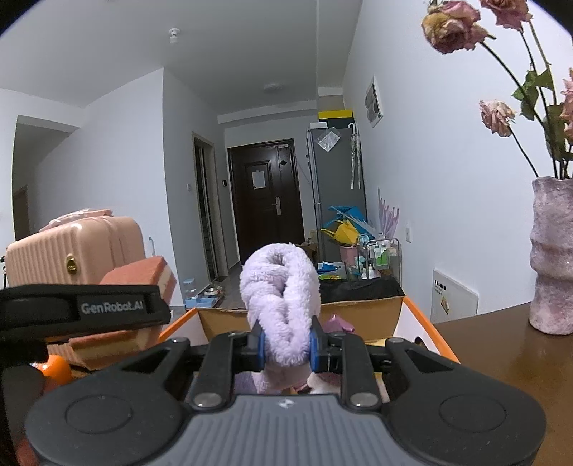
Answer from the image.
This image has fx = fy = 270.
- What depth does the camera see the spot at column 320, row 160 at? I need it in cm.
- 268 centimetres or so.
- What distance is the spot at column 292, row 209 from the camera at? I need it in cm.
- It's about 456 centimetres away.
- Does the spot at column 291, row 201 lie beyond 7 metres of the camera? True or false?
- false
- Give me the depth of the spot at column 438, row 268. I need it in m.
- It's 1.17 metres away.
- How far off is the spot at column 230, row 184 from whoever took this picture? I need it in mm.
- Roughly 4522 millimetres from the viewpoint.
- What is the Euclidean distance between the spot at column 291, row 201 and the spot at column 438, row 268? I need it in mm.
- It's about 3588 millimetres.
